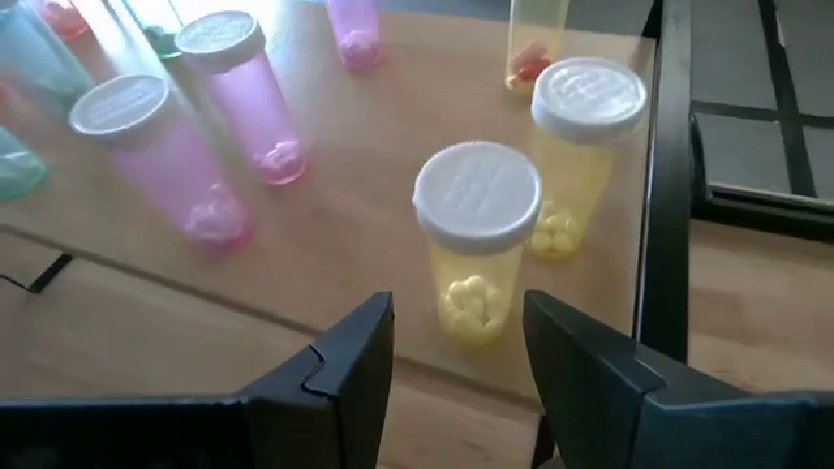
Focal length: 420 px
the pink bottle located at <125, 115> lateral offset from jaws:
Left by 91 millimetres.
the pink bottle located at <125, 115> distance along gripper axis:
19 millimetres.
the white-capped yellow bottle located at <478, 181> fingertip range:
36 millimetres.
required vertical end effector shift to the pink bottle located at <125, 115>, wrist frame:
Up by 46 millimetres.
